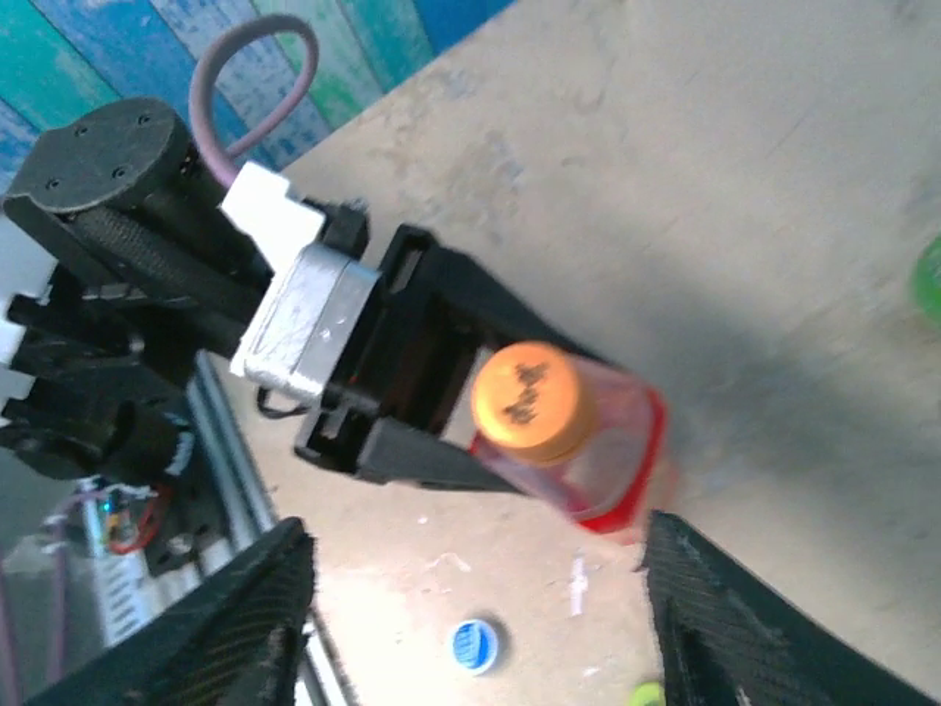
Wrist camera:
If the picture were mirrored horizontally, on which side of the orange cap at pixel (531,400) would the green bottle at pixel (927,278) show up, right or left?
left
Which way in the image would the orange cap at pixel (531,400) need to slide to cover the green bottle at pixel (927,278), right or left?
right
